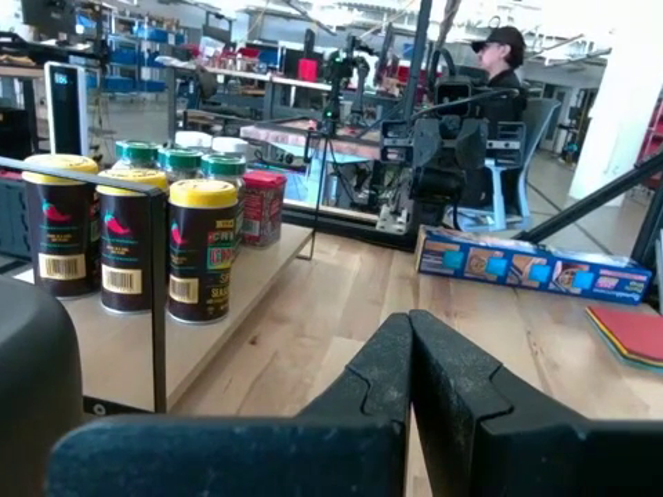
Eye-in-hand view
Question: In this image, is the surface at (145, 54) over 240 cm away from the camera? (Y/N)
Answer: Y.

